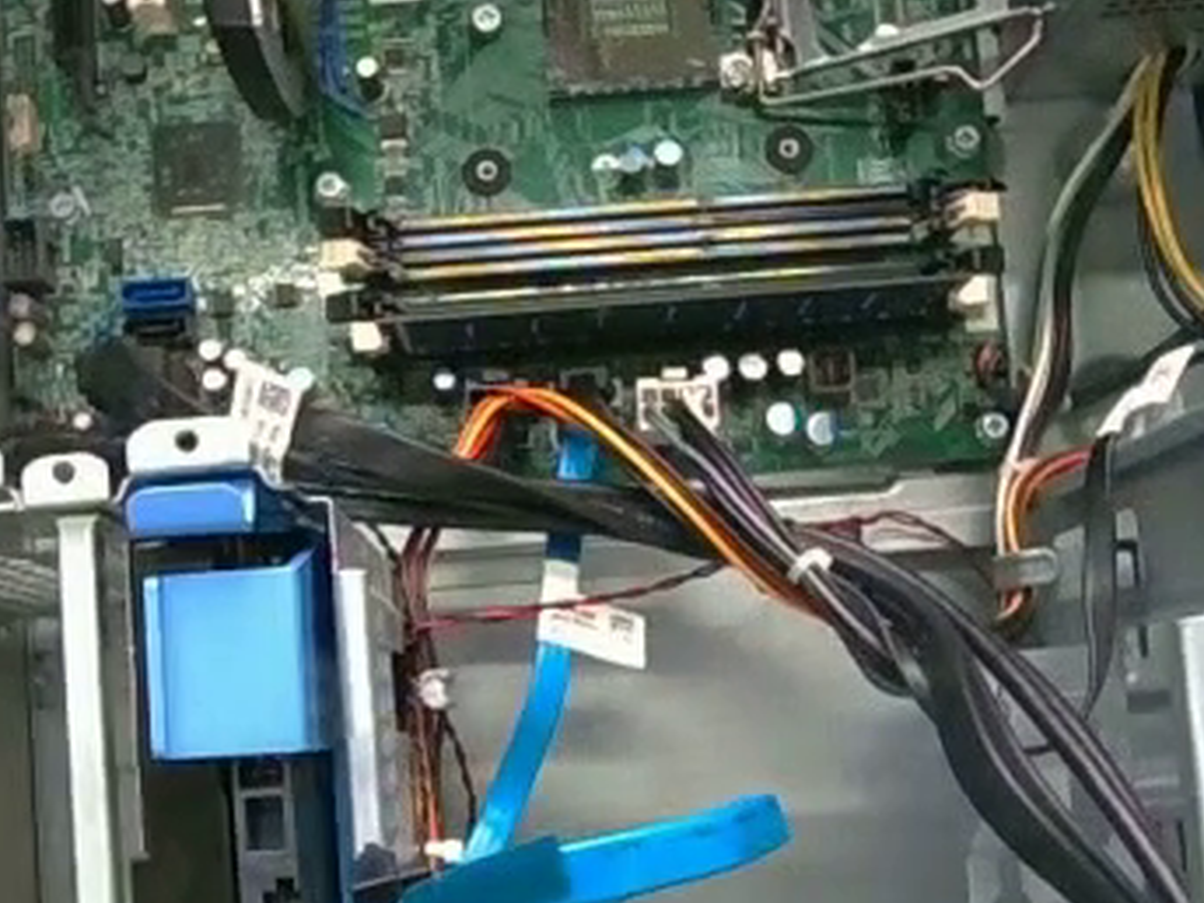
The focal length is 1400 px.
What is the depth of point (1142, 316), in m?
0.348
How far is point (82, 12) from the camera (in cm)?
33.7
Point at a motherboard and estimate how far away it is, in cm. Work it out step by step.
Pixel: (421, 92)
Edges: (5, 131), (992, 131)
Apparent span = 992 - 5 = 987 px
Physical span ≈ 24.3 cm
Distance = focal length × physical span / apparent span = 1400 × 24.3 / 987 = 34.5 cm
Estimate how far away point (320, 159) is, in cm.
34.3
